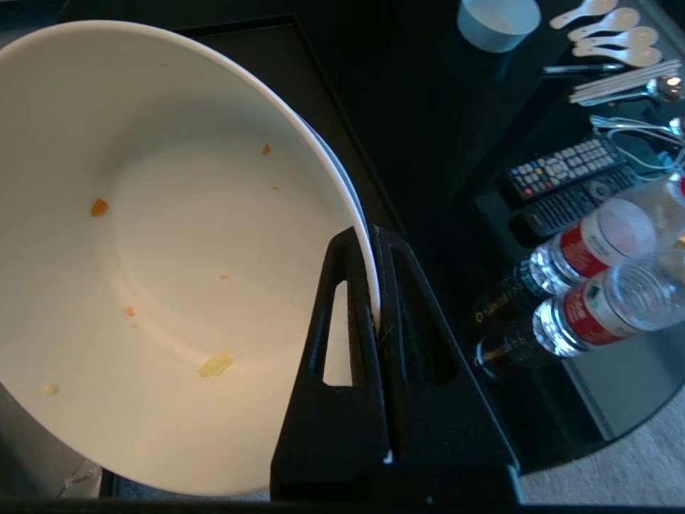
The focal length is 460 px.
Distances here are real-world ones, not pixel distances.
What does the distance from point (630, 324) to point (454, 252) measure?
0.193 metres

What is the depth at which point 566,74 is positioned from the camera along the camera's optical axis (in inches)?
28.47

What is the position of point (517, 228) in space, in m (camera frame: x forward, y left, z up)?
(0.575, -0.217, 0.036)

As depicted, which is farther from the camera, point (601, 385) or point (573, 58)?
point (573, 58)

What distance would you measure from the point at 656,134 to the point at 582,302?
1.368 feet

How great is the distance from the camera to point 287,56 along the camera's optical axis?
0.614m

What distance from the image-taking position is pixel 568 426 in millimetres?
478

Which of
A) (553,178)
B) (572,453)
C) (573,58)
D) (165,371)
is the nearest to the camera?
(165,371)

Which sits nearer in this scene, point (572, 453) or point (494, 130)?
point (572, 453)

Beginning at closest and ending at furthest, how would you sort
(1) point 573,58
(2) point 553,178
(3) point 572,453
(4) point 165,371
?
1. (4) point 165,371
2. (3) point 572,453
3. (2) point 553,178
4. (1) point 573,58

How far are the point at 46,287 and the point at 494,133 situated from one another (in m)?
0.605

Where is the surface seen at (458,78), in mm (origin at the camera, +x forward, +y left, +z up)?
(673, -168, 259)

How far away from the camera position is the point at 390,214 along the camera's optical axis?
1.767 ft

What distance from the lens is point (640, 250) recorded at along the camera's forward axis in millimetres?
426

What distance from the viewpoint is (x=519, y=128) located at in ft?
2.137

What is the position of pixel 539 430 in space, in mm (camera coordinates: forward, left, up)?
(470, -200, -177)

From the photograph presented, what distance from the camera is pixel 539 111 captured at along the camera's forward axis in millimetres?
675

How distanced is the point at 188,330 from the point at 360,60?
1.884ft

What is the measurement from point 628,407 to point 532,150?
13.50 inches

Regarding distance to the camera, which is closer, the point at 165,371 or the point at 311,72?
the point at 165,371

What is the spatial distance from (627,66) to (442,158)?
16.30 inches

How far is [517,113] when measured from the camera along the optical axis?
2.182 ft

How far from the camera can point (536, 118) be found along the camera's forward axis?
668 mm
